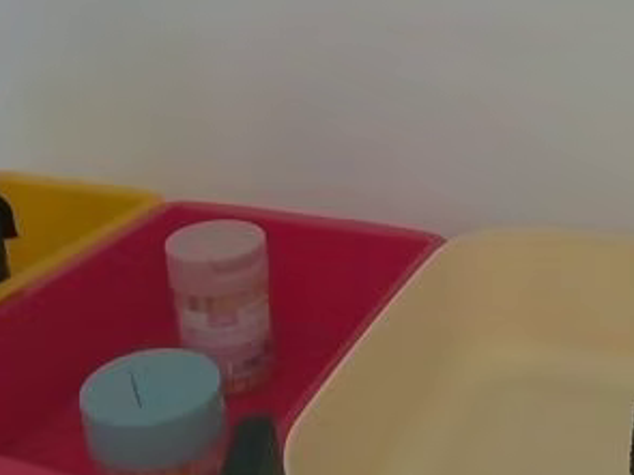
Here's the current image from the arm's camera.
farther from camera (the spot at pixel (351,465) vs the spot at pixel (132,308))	The spot at pixel (132,308)
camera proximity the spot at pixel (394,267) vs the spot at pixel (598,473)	The spot at pixel (598,473)
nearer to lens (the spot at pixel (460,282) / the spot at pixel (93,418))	The spot at pixel (93,418)
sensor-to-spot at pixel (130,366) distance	32.2 cm
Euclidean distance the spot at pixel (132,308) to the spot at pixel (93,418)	18.8 cm
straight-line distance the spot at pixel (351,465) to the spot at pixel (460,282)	13.3 cm
